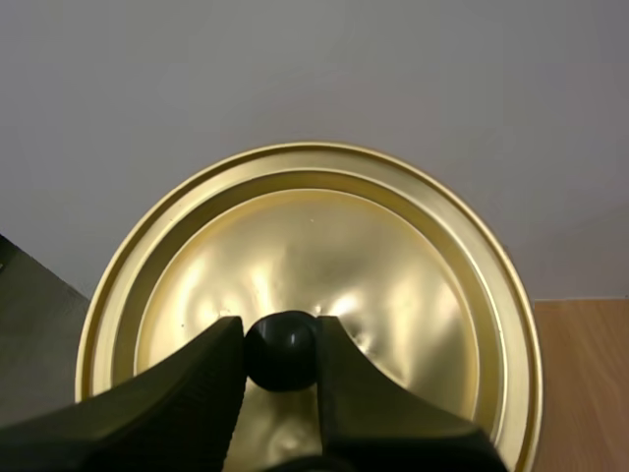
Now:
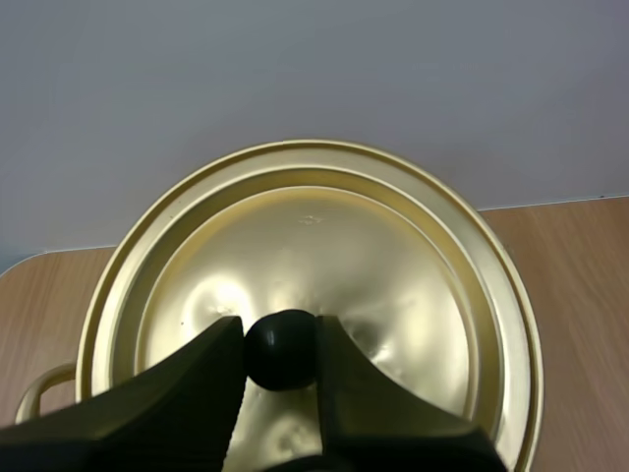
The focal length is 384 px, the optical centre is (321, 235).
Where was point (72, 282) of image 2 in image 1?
hidden
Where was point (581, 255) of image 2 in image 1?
[605, 341]
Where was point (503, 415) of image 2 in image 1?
[498, 416]
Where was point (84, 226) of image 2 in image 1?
hidden
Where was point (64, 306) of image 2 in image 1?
hidden
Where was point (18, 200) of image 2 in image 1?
hidden
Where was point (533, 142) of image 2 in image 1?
[551, 256]
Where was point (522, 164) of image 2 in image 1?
[547, 270]
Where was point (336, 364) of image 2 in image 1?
on the gripper
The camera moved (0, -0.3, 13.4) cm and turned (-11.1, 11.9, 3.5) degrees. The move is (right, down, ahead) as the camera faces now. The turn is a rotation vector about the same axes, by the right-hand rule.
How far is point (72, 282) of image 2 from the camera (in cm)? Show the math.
In image 1: hidden, so can't triangulate
Depth ~ 29.0 cm
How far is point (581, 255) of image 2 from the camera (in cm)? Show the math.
In image 1: (605, 341)
Lens distortion: small
With the camera's turn undone = (605, 341) rotated by (11.1, -11.9, -3.5) degrees = (494, 244)
Shift in x = 494 - 581 = -87 px
Pixels from centre = 494 - 321 = 173 px
Depth = (focal length * move right - pixels from centre * move ahead) / shift = (384 * 0 - 173 * 13.4) / (-87) = (0 - 2318.2) / (-87) = -2318.2 / (-87) = 26.6 cm
